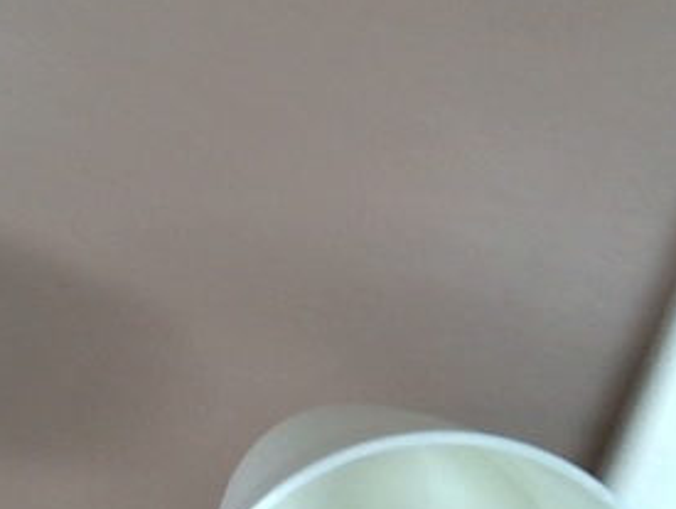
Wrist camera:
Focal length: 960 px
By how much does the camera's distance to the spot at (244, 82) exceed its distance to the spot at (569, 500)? About 12.6cm.
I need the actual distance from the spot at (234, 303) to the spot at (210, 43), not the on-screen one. About 8.4cm.
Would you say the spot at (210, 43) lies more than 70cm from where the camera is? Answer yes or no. No.
